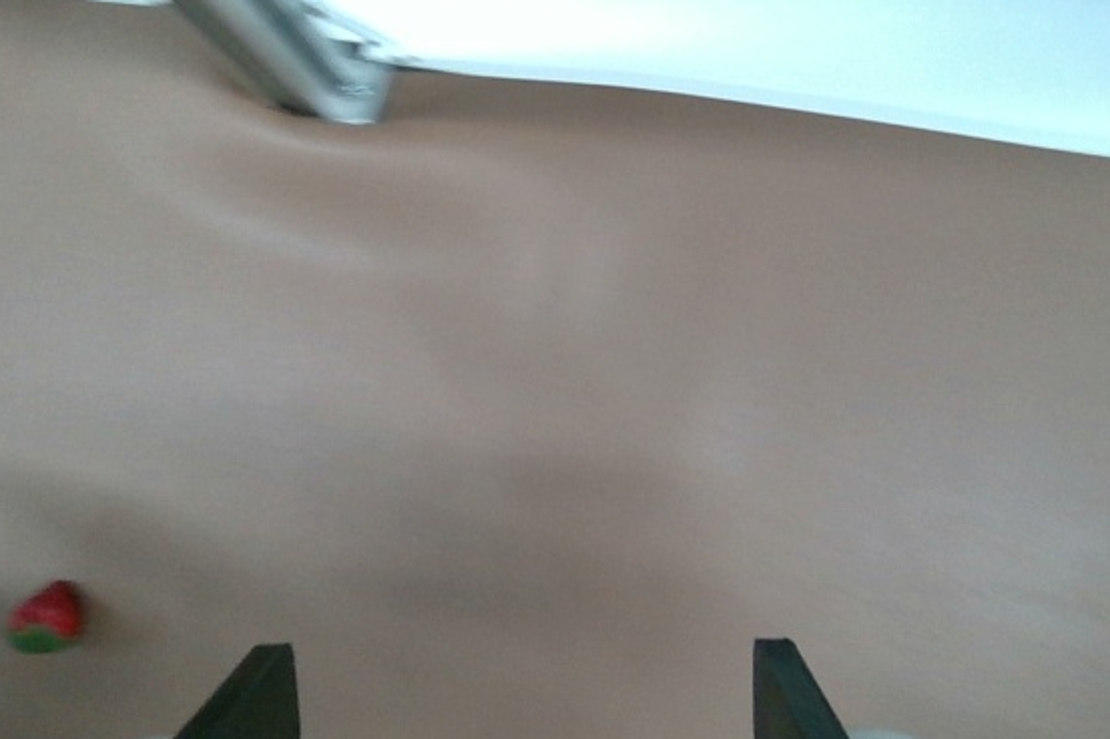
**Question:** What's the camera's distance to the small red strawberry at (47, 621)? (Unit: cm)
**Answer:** 40.0cm.

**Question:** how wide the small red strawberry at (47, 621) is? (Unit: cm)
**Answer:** 3.7cm.

